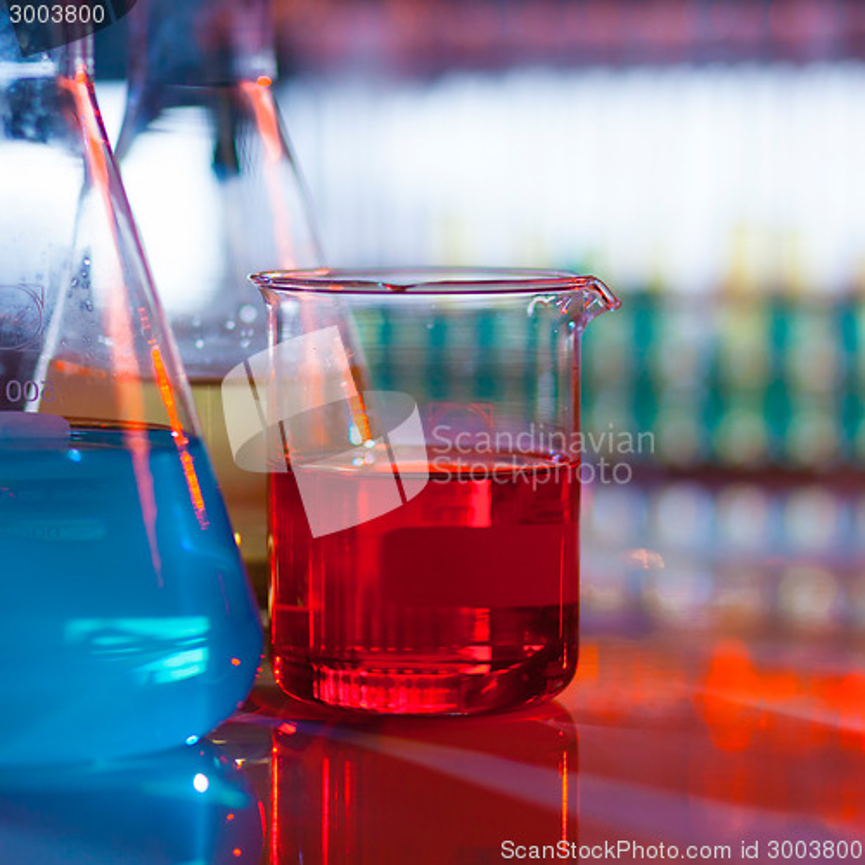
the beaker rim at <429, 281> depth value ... 13.1 in
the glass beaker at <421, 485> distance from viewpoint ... 12.7 in
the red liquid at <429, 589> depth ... 12.6 in
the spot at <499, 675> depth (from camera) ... 12.7 in
